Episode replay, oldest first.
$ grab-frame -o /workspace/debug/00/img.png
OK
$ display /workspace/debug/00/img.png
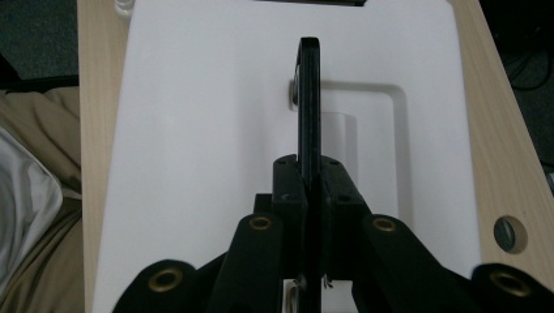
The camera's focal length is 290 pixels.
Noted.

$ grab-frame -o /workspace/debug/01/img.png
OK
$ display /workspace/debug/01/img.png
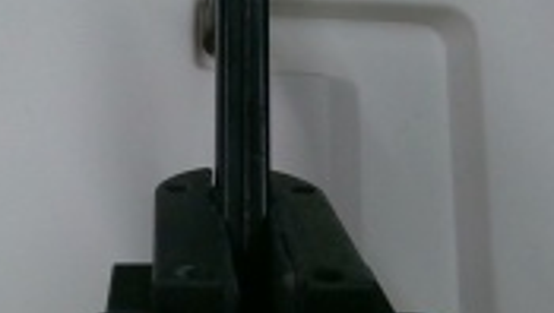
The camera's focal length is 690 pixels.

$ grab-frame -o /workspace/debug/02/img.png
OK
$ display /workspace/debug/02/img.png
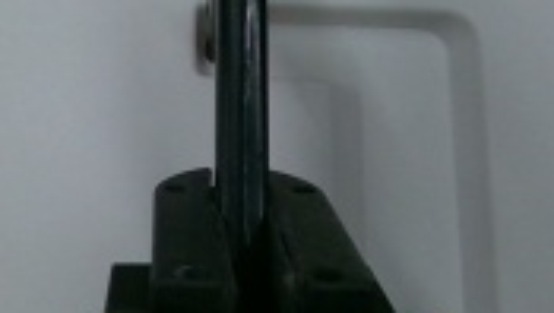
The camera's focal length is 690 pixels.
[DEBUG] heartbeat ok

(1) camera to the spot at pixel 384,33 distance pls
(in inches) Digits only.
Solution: 6.5
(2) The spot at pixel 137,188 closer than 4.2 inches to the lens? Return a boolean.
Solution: False
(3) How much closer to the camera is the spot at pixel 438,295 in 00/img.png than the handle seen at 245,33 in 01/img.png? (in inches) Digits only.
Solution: 1.6
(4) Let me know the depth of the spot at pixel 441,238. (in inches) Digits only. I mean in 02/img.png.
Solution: 6.3
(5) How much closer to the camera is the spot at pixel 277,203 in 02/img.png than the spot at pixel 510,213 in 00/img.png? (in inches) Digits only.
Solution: 11.5
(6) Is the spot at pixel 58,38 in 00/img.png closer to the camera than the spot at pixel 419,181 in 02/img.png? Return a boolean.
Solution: False
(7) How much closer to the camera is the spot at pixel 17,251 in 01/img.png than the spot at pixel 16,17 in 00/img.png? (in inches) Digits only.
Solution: 37.2
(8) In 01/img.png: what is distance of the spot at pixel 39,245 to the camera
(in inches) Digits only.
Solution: 4.5
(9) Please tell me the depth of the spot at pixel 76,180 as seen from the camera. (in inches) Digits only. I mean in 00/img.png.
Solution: 16.3
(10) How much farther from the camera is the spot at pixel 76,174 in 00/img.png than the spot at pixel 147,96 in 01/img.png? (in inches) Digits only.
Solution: 11.3
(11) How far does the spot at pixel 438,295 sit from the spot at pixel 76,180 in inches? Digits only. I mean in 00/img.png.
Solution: 19.1
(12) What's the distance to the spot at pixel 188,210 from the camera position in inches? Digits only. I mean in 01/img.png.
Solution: 3.4
